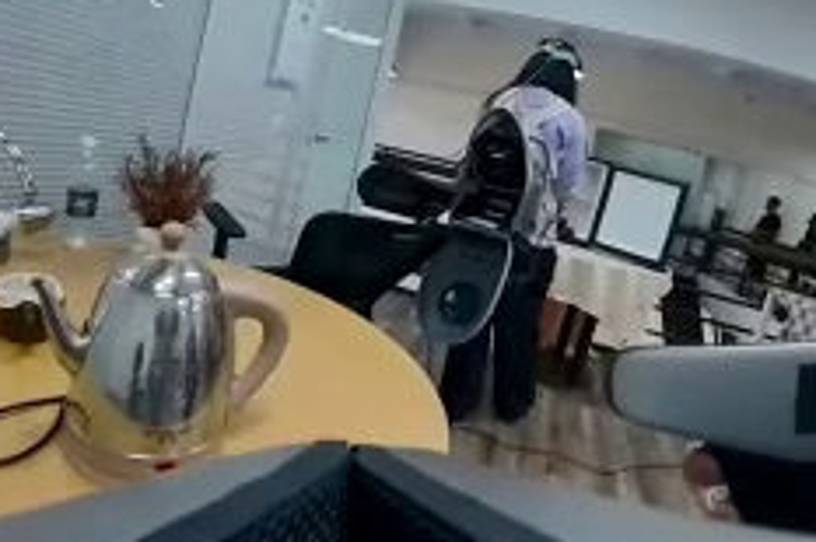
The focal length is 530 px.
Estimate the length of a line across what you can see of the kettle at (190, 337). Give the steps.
Physical size ~ 20.4 cm
Opposite edges: (71, 386), (272, 305)
Size in the image = sqrt((272 - 71)**2 + (386 - 305)**2) = 217 px
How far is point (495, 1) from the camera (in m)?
3.425
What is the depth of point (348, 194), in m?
3.532
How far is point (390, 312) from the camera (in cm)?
337.7
